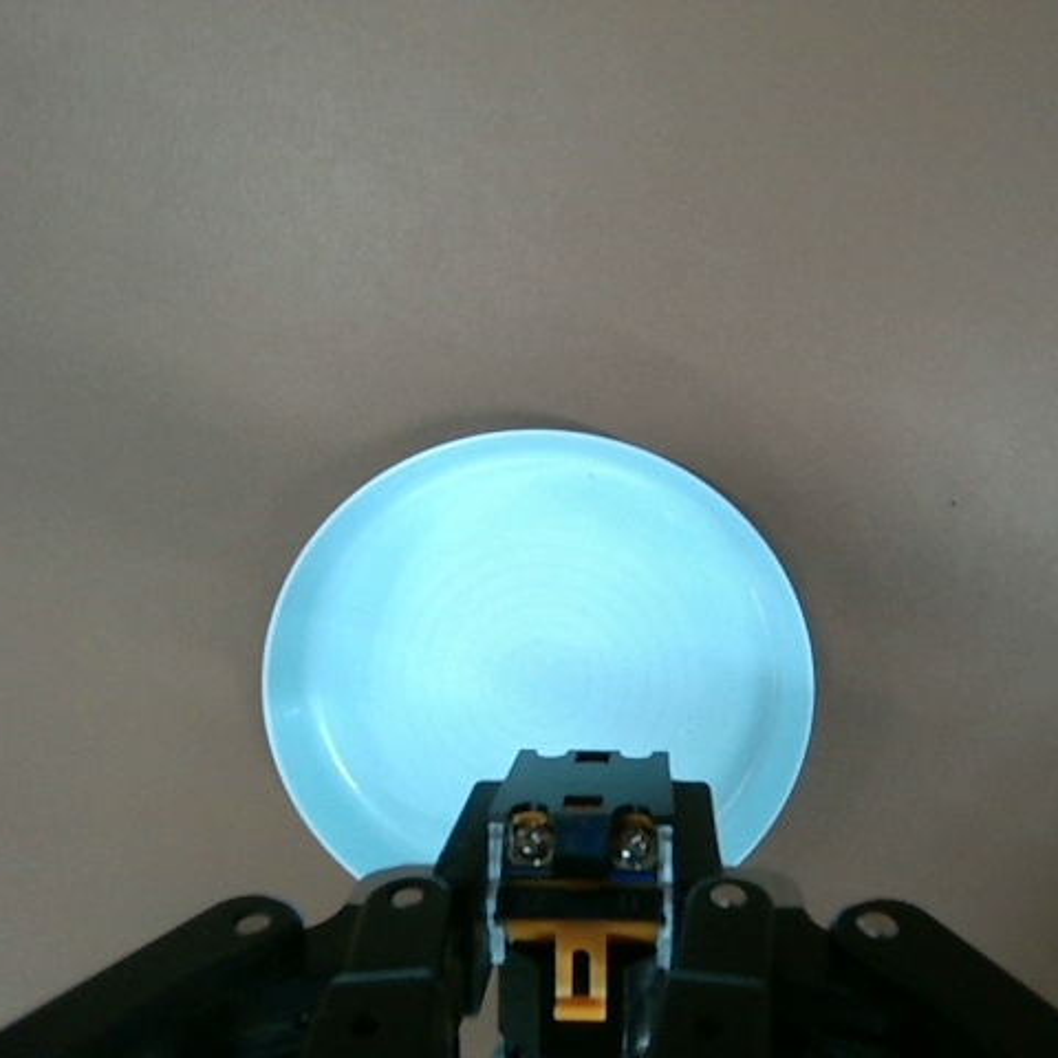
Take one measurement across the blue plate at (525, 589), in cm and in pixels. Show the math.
True size ≈ 18.3 cm
Edge pixels: (266, 657), (808, 641)
Size in the image = √((808 − 266)² + (657 − 641)²) = 542 px
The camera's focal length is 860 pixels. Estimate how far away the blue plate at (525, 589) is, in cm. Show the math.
Depth = focal length × true size / size in the image = 860 × 18.3 / 542 = 29.0 cm
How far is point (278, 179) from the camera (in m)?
0.266
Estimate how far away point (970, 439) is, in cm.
29.5
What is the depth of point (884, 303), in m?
0.283
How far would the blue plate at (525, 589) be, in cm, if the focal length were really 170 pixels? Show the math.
Depth = focal length × true size / size in the image = 170 × 18.3 / 542 = 5.7 cm
